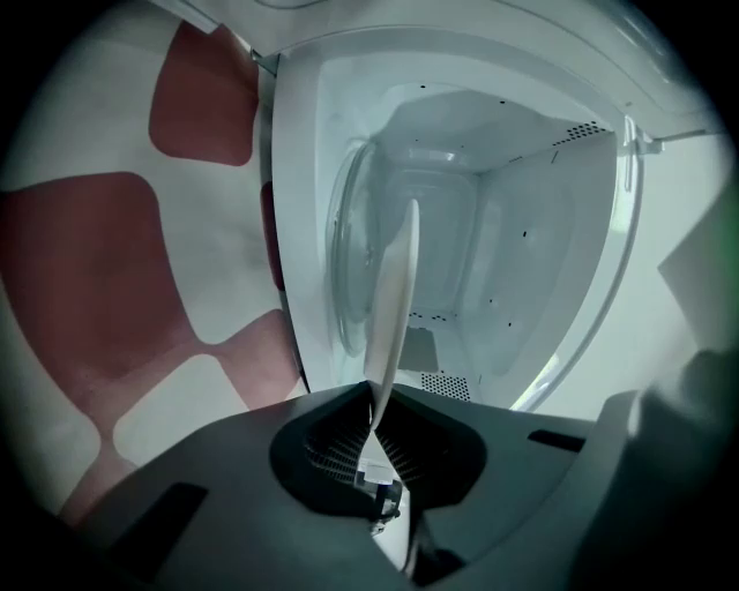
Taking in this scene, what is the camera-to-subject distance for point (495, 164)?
0.575 ft

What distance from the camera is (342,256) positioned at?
0.127 metres

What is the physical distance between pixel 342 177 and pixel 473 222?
0.261 meters

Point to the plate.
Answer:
(394,289)

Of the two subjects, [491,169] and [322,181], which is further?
[491,169]

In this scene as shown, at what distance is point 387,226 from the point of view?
0.286m

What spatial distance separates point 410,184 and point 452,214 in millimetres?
86

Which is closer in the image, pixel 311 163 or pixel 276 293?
pixel 311 163

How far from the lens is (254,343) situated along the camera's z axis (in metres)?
0.102

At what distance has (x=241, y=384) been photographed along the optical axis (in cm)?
9.1

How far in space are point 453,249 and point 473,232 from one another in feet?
0.157

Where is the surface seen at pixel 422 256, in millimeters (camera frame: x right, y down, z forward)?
(100, -70, 308)

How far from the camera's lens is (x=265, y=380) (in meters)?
0.111

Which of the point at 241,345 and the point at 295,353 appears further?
the point at 295,353

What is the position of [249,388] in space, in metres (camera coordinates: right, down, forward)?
(-0.080, 0.063, 0.097)

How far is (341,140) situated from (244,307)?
0.123 m

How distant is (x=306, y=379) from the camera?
16.4cm

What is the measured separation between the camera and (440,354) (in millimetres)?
250
